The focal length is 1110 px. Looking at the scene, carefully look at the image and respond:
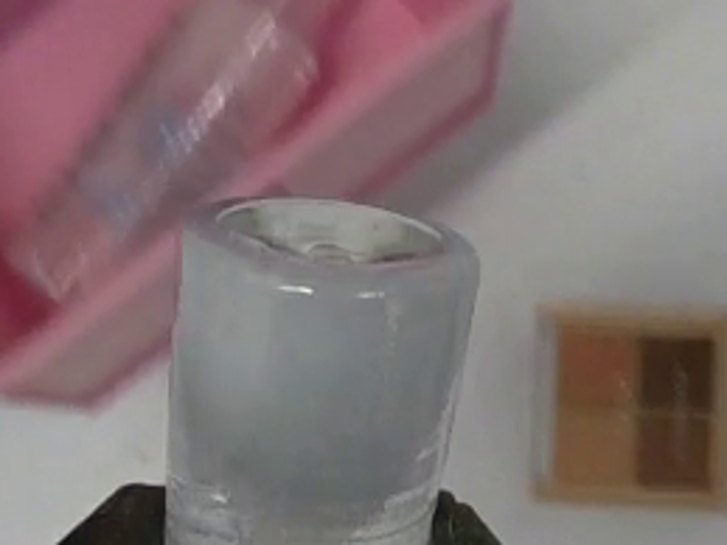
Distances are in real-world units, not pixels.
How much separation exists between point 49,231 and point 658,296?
21.3cm

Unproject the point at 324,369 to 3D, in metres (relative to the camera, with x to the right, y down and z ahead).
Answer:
(-0.004, 0.011, 0.119)

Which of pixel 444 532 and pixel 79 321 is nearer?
pixel 444 532

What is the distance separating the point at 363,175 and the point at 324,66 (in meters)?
0.04

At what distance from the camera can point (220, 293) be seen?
0.390 ft

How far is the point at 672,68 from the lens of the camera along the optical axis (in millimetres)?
407

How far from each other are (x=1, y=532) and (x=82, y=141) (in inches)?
6.67

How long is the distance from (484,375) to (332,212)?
251 mm

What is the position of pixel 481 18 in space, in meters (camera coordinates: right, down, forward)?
(0.027, -0.057, 0.261)

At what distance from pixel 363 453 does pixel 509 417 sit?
0.27 m

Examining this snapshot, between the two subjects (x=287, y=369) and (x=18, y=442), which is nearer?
(x=287, y=369)

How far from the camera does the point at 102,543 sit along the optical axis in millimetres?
117

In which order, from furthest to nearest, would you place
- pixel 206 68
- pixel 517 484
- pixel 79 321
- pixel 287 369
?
pixel 517 484 → pixel 206 68 → pixel 79 321 → pixel 287 369

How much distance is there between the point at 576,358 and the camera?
0.39 metres

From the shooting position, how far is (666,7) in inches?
16.21

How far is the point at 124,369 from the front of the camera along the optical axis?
0.30m

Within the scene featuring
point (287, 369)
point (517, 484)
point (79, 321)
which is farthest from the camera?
point (517, 484)

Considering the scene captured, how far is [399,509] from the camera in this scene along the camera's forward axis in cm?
12.7

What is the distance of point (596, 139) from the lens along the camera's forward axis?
404 millimetres

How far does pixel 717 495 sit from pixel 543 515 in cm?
5.9

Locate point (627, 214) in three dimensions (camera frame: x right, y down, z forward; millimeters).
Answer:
(93, -20, 397)

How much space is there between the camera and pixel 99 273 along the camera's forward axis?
280 mm

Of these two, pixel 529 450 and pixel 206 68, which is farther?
pixel 529 450
